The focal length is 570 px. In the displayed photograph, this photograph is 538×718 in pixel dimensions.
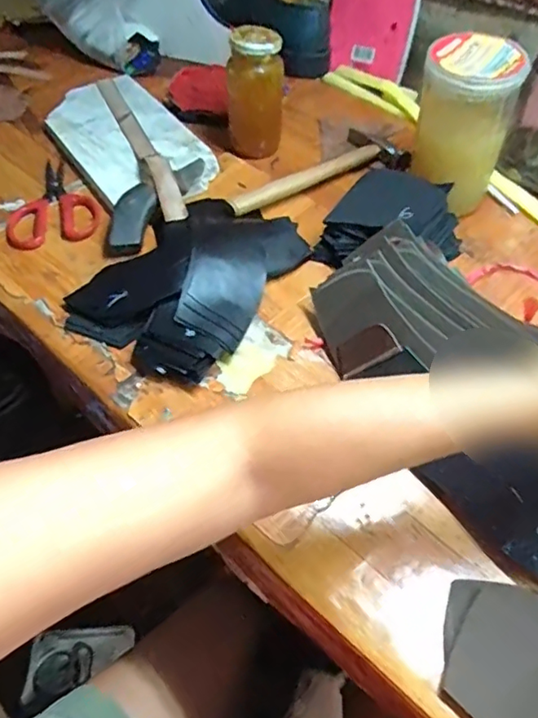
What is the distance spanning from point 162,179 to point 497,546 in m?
0.51

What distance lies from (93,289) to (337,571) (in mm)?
365

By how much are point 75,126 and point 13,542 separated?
2.191ft

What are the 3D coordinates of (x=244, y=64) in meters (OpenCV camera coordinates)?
(-0.029, -0.348, 0.668)

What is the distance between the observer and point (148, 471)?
0.29 metres

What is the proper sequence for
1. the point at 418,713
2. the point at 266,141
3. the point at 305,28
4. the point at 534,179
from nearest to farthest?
the point at 418,713 → the point at 534,179 → the point at 266,141 → the point at 305,28

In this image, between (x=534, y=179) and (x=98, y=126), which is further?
(x=98, y=126)

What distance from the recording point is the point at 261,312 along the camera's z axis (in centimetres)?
55.6

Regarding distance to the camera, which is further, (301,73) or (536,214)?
(301,73)

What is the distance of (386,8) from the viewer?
852mm

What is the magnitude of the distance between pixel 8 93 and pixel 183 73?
0.27 metres

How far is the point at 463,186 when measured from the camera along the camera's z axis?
0.63 metres

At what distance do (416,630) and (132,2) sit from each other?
0.92 metres

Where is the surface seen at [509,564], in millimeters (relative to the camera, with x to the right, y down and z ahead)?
(170, 145, 401)

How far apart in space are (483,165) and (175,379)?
16.23 inches

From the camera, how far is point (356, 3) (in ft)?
2.90

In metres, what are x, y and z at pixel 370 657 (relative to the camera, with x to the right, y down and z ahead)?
(0.067, 0.197, 0.373)

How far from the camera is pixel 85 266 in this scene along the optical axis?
0.61 metres

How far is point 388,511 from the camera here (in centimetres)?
43.2

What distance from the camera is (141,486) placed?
0.28 m

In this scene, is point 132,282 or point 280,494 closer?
point 280,494

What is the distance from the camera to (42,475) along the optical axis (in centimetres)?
25.4

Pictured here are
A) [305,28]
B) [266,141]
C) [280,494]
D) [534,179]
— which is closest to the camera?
[280,494]
